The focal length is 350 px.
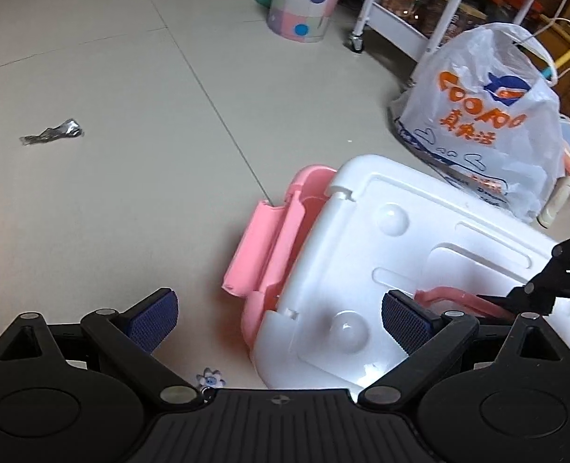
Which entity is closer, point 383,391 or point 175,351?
point 383,391

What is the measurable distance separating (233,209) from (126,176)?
159 mm

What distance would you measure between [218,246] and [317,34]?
635 mm

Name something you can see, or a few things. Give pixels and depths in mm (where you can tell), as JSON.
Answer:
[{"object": "lid", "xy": [382, 261]}, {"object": "pink storage box", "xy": [274, 234], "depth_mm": 297}, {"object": "pink handle", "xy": [452, 295]}, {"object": "printed plastic bag", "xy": [481, 117], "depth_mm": 492}, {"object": "floor", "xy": [100, 93], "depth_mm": 522}]

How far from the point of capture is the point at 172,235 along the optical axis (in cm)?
41.9

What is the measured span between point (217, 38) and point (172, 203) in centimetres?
47.5

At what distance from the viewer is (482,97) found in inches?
18.98

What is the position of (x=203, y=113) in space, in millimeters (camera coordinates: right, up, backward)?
(-136, 195, -548)

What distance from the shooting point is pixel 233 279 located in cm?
27.2

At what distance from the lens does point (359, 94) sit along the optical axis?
2.277 feet

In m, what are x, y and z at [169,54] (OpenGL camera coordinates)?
(-0.239, 0.363, -0.625)

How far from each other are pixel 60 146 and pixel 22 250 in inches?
7.13

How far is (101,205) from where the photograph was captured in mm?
412

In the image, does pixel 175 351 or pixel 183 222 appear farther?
pixel 183 222

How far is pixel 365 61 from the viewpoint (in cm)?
79.7

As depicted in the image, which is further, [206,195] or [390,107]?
[390,107]

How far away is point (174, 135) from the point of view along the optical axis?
507mm

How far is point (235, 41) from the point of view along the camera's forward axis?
702 mm
